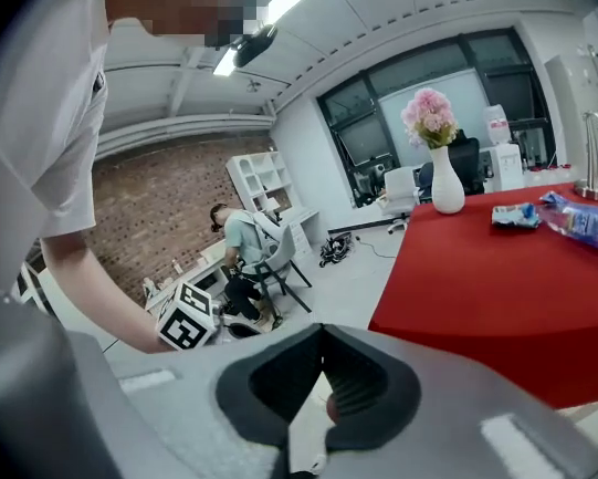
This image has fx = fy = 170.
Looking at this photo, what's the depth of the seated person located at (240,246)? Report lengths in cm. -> 143.6 cm
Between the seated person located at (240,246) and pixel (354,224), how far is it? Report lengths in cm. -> 222.0 cm
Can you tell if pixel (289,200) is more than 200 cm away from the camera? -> yes
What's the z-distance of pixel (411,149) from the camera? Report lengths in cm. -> 209.8 cm
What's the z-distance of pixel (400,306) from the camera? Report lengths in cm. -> 21.1 cm
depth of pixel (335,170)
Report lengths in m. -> 2.754 m
